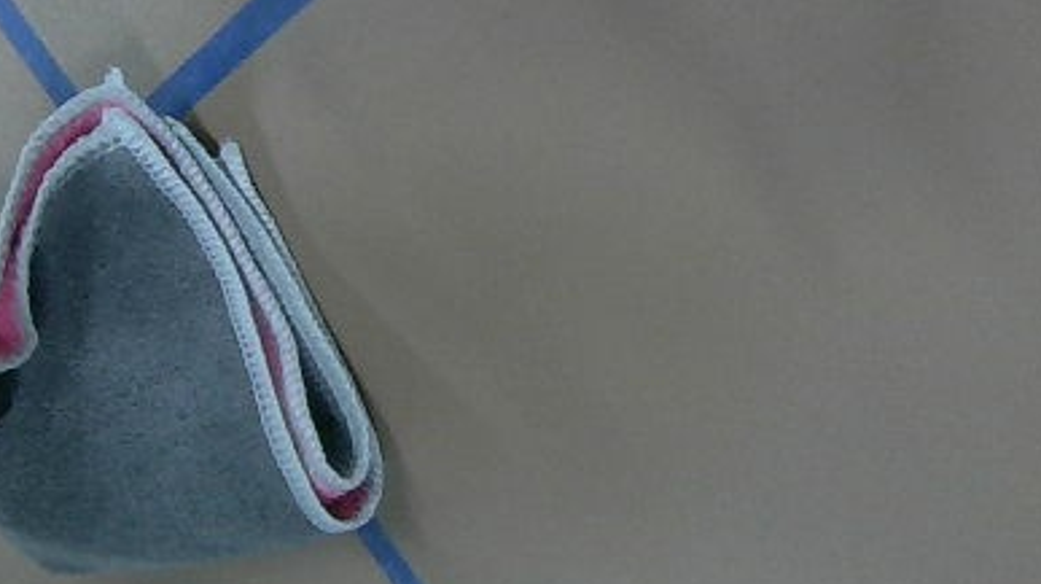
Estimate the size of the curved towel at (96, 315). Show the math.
Real size ≈ 12.4 cm
Opposite edges: (19, 160), (217, 555)
Apparent size = √((217 − 19)² + (555 − 160)²) = 442 px
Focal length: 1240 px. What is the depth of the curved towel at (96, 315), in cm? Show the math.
Depth = focal length × real size ÷ apparent size = 1240 × 12.4 ÷ 442 = 34.8 cm
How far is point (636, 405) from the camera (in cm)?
29.3
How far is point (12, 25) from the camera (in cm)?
34.4
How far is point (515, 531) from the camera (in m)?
0.321
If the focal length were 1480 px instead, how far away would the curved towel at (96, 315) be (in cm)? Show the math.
Depth = focal length × real size ÷ apparent size = 1480 × 12.4 ÷ 442 = 41.5 cm
